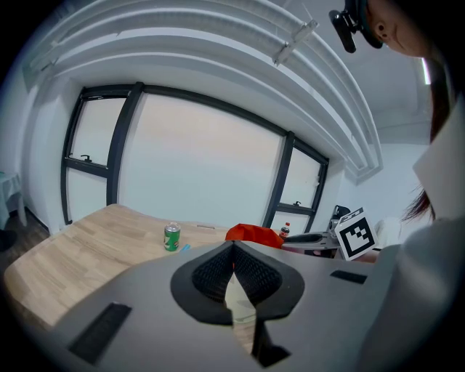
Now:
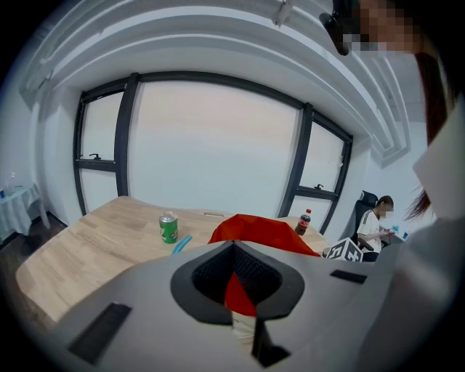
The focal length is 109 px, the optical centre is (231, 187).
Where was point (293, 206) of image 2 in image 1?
[274, 220]
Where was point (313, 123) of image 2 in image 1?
[294, 148]
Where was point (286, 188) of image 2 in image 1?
[268, 204]
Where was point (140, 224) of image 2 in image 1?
[139, 233]
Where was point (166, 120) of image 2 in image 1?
[164, 134]
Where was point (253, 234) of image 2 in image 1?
[249, 237]
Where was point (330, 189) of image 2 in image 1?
[308, 206]
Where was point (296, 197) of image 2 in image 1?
[276, 212]
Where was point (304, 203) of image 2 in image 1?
[283, 217]
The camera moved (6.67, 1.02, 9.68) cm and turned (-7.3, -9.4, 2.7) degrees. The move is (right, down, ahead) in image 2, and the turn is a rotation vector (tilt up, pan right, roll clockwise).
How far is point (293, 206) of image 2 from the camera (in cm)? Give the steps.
In image 1: (274, 220)
Lens distortion: too large to triangulate
Depth by eye ≈ 113.9 cm
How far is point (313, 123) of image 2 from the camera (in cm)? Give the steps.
In image 1: (294, 148)
Lens distortion: too large to triangulate
Depth by eye ≈ 89.6 cm
